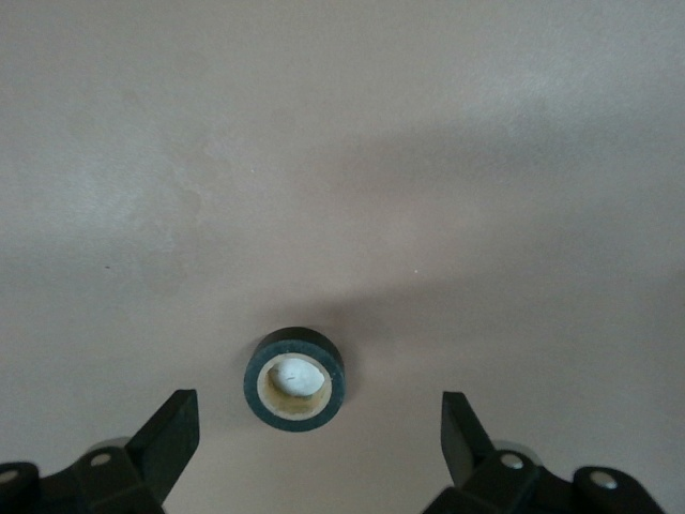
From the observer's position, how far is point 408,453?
245mm

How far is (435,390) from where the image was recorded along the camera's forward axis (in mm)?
237

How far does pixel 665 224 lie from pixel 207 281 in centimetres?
24.6

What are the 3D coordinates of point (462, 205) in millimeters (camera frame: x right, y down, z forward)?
(61, -29, 215)

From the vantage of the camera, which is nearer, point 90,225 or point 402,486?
point 90,225

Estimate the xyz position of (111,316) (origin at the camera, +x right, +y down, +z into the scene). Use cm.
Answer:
(-12.8, 3.0, 22.5)

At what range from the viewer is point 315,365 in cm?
21.3

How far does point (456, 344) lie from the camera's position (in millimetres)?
231

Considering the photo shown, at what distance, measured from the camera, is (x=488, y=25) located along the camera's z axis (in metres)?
0.197

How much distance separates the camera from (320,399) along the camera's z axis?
22.3cm

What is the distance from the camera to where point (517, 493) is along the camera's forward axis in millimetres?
93

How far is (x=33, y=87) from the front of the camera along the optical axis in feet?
0.657

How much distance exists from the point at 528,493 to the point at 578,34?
8.09 inches

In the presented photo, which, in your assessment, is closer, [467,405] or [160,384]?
[467,405]

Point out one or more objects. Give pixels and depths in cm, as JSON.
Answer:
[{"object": "black roll", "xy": [294, 377], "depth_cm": 23.2}]

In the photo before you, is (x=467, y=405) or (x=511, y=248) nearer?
(x=467, y=405)

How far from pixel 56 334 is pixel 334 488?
0.600 feet

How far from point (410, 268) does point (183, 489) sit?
0.191 metres
